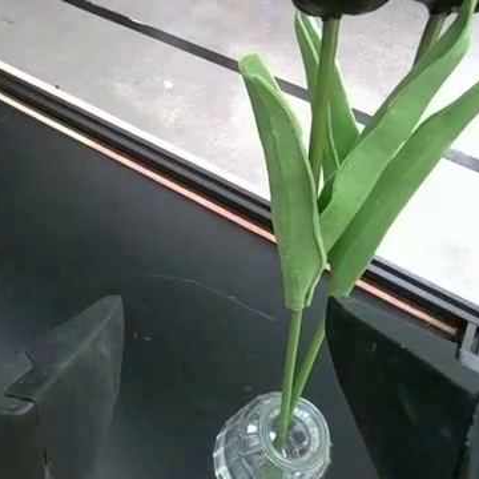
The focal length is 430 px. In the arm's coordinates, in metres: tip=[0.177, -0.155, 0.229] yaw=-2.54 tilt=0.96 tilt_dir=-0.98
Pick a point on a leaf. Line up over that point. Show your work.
Leaf: pixel (422, 151)
Going straight down, the gripper lands at: (206, 455)
Gap right in the picture ~ 0.060 m
Gap up in the picture ~ 0.051 m
Picture right, in the arm's axes = (cos(yaw), sin(yaw)) = (cos(-2.54), sin(-2.54)) = (-0.824, -0.566)
Picture up, in the arm's axes = (-sin(yaw), cos(yaw)) = (0.566, -0.824)
Move = gap right * picture right + gap up * picture up = 0.060 * (-0.824, -0.566) + 0.051 * (0.566, -0.824) = (-0.021, -0.076) m
New position = tip + move = (0.177, -0.155) + (-0.021, -0.076) = (0.156, -0.231) m
Distance to move = sqrt((-0.021)**2 + (-0.076)**2) = 0.079 m
Lined up to begin with (within 0.02 m)? 0.079 >= 0.02, so no
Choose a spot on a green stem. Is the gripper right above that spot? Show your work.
Green stem: pixel (434, 24)
Going straight down, the gripper lands at: (206, 455)
Gap right in the picture ~ 0.056 m
Gap up in the picture ~ 0.072 m
Picture right, in the arm's axes = (cos(yaw), sin(yaw)) = (cos(-2.54), sin(-2.54)) = (-0.824, -0.566)
Picture up, in the arm's axes = (-sin(yaw), cos(yaw)) = (0.566, -0.824)
Move = gap right * picture right + gap up * picture up = 0.056 * (-0.824, -0.566) + 0.072 * (0.566, -0.824) = (-0.005, -0.091) m
New position = tip + move = (0.177, -0.155) + (-0.005, -0.091) = (0.172, -0.246) m
Distance to move = sqrt((-0.005)**2 + (-0.091)**2) = 0.091 m
Lined up (within 0.02 m)? 0.091 >= 0.02, so no
